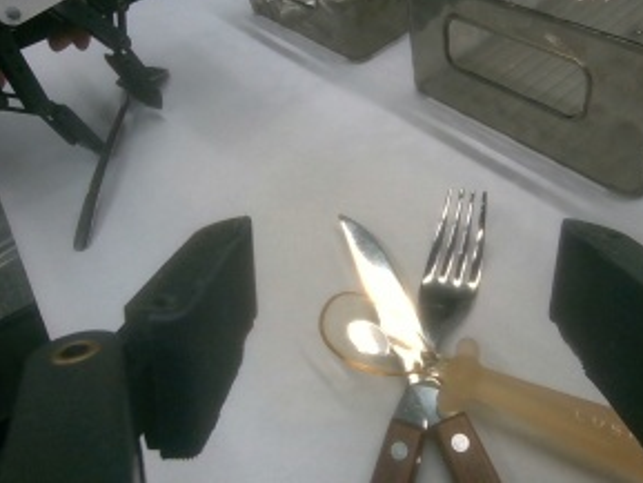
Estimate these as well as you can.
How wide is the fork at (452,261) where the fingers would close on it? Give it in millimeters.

~23 mm

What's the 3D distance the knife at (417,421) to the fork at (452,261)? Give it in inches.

~2.9 in

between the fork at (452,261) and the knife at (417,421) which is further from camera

the fork

